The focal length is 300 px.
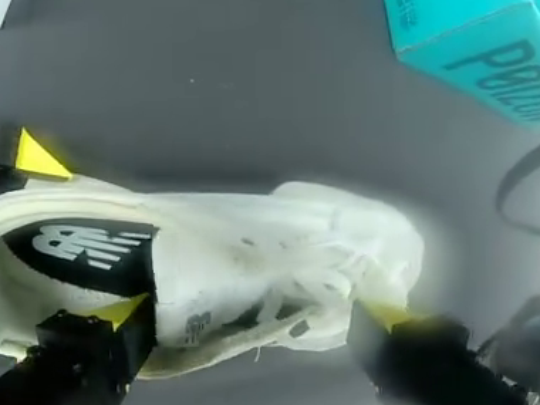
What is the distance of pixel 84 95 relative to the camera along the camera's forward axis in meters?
0.15

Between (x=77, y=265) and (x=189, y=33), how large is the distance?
6.42 inches

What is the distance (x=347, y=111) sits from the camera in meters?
0.23

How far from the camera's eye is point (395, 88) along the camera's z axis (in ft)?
0.83

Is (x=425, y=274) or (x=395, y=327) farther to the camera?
(x=425, y=274)

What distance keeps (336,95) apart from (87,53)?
18.8 centimetres

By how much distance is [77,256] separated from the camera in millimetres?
125

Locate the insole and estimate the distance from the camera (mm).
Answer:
(84, 247), 124 mm

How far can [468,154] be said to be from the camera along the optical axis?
0.31 m

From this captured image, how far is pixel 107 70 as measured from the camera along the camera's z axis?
0.16 metres

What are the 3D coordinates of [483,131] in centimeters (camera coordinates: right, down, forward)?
(29.8, -9.4, 33.1)

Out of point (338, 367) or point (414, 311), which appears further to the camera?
point (414, 311)

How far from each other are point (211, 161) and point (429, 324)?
0.16 meters

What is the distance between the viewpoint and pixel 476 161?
0.32 metres

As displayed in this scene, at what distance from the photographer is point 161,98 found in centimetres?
17.4

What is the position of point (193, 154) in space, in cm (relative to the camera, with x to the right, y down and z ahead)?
(-4.8, -3.1, 18.5)

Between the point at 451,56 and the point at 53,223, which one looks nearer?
the point at 53,223

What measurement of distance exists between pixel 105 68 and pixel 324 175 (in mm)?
174
